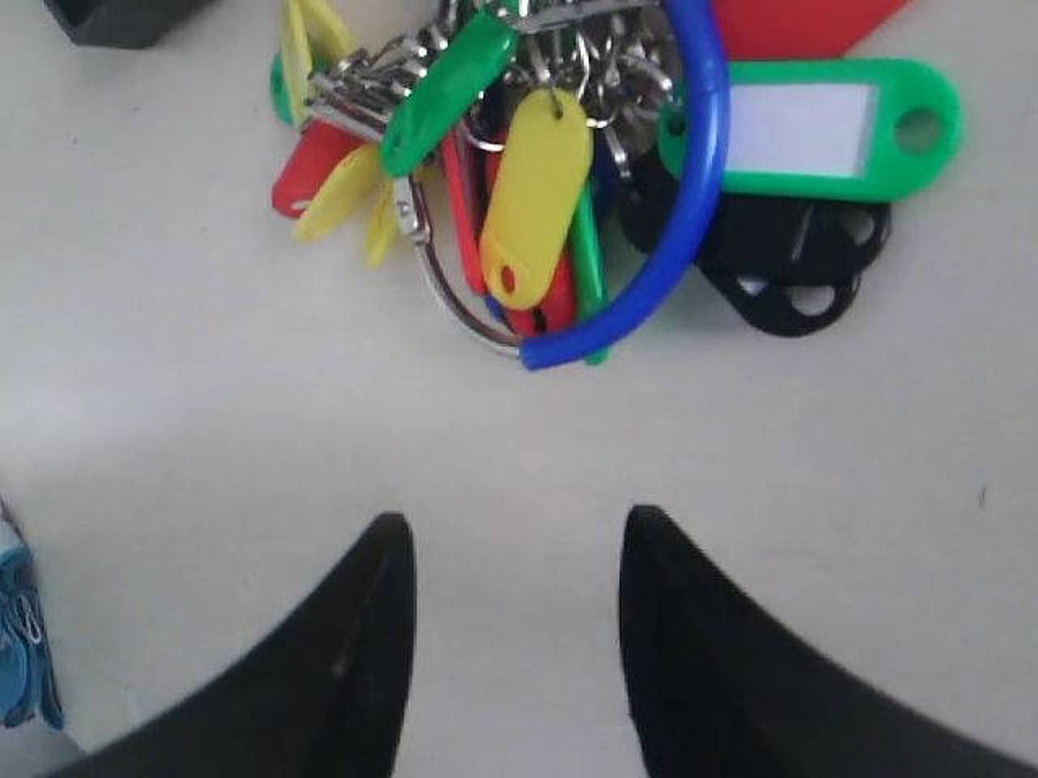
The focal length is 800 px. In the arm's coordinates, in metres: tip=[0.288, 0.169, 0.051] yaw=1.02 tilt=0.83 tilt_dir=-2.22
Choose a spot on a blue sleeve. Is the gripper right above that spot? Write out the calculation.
Blue sleeve: at (675, 229)
Where the gripper would land: (714, 472)
Gap right in the image ≈ -0.004 m
Gap up in the image ≈ 0.048 m
Image right, in the arm's axes = (cos(yaw), sin(yaw)) = (cos(1.02), sin(1.02)) = (0.523, 0.852)
Image up, in the arm's axes = (-sin(yaw), cos(yaw)) = (-0.852, 0.523)
Move = gap right × image right + gap up × image up = -0.004 × (0.523, 0.852) + 0.048 × (-0.852, 0.523) = (-0.043, 0.022) m
Target = tip + move = (0.288, 0.169) + (-0.043, 0.022) = (0.245, 0.191) m
Distance to move = √((-0.043)² + 0.022²) = 0.048 m
Lined up (within 0.02 m)? 0.048 ≥ 0.02, so no
